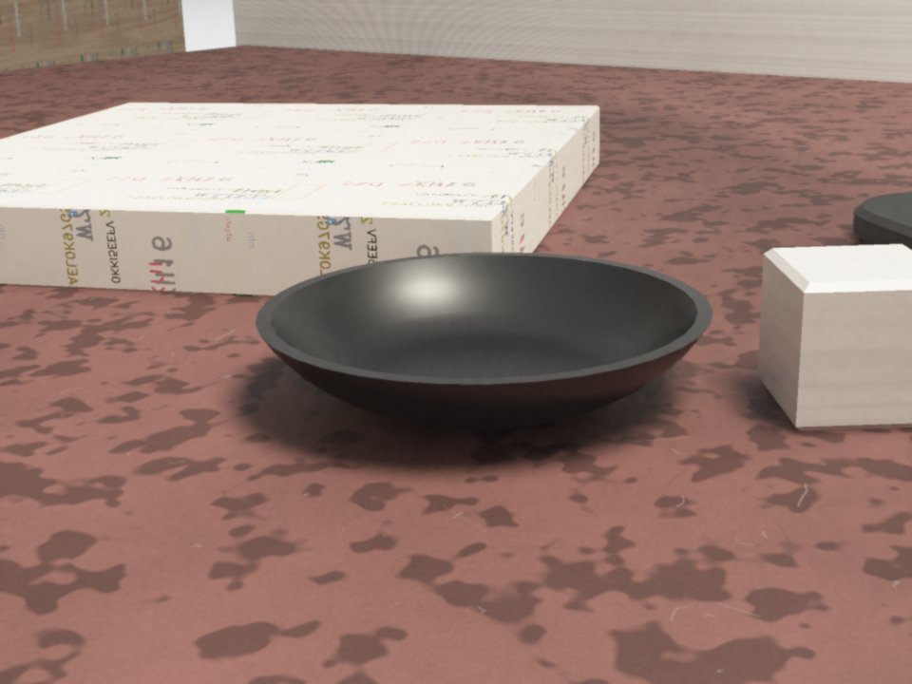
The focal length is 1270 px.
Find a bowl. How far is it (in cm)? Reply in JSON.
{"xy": [484, 335], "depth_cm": 28.9}
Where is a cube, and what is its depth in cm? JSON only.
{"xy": [838, 335], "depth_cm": 23.4}
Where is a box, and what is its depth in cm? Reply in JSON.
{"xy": [279, 191], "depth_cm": 35.6}
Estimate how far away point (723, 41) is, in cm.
81.1
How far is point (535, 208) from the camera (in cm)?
37.7
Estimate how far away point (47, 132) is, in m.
0.475
